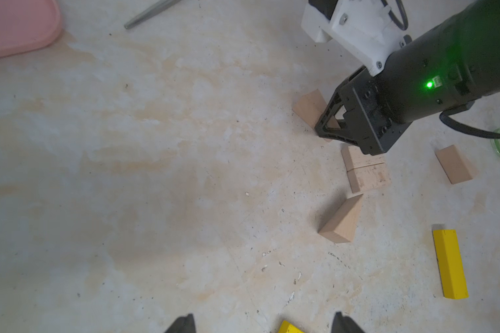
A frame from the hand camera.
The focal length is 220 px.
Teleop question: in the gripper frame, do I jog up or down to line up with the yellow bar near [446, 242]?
down
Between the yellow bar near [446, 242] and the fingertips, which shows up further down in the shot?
the fingertips
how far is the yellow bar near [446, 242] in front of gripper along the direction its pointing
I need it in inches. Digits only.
7.4
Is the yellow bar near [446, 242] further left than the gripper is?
no
